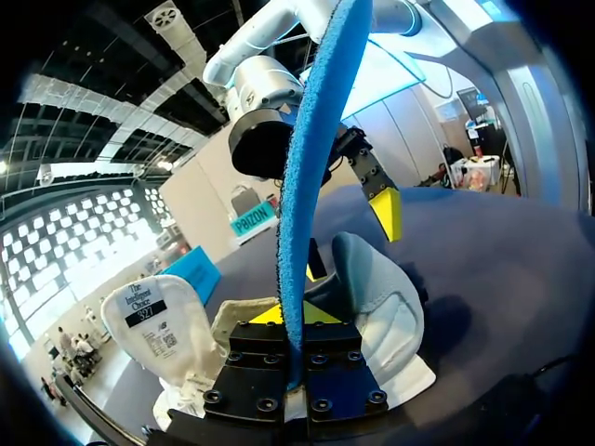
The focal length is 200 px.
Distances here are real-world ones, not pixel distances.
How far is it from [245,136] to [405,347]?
184mm

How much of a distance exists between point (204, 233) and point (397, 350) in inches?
104.78

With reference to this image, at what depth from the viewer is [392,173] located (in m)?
2.09

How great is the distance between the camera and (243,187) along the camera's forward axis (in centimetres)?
186.8

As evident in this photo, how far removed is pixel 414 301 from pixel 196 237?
273.9 centimetres

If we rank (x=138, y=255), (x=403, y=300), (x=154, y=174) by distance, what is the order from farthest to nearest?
1. (x=154, y=174)
2. (x=138, y=255)
3. (x=403, y=300)

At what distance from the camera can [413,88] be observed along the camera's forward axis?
1727 mm

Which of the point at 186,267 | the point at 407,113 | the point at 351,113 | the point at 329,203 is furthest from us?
the point at 407,113

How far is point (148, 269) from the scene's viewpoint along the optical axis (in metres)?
4.24

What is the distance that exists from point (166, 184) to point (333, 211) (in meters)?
2.56

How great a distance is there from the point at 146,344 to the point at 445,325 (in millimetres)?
238

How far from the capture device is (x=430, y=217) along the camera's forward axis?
0.28 m

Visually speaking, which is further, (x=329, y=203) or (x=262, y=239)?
(x=262, y=239)

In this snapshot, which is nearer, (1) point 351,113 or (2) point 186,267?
(2) point 186,267

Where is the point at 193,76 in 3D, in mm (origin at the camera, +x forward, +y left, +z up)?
(3364, 2588, 3821)

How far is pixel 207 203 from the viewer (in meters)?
2.32

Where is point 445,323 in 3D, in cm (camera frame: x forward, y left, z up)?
(12.0, -13.2, -8.5)

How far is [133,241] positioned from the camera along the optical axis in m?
4.39

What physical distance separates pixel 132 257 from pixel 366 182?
6358mm

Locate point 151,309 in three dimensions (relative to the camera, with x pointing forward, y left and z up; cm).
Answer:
(10.4, 10.4, -5.9)

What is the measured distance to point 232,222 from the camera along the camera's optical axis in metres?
1.73

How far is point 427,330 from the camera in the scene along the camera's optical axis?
129 mm
